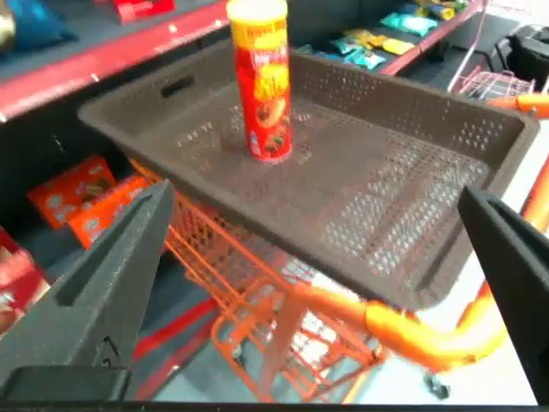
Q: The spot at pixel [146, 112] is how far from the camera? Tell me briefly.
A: Looking through the camera, the spot at pixel [146, 112] is about 62.7 centimeters away.
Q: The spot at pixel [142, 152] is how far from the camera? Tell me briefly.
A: Looking through the camera, the spot at pixel [142, 152] is about 47.8 centimeters away.
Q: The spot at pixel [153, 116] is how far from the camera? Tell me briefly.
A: Looking through the camera, the spot at pixel [153, 116] is about 63.6 centimeters away.
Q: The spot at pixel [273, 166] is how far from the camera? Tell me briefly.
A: Looking through the camera, the spot at pixel [273, 166] is about 56.0 centimeters away.
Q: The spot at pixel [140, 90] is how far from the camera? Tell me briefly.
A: Looking through the camera, the spot at pixel [140, 90] is about 61.1 centimeters away.
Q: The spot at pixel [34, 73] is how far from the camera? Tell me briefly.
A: Looking through the camera, the spot at pixel [34, 73] is about 53.1 centimeters away.
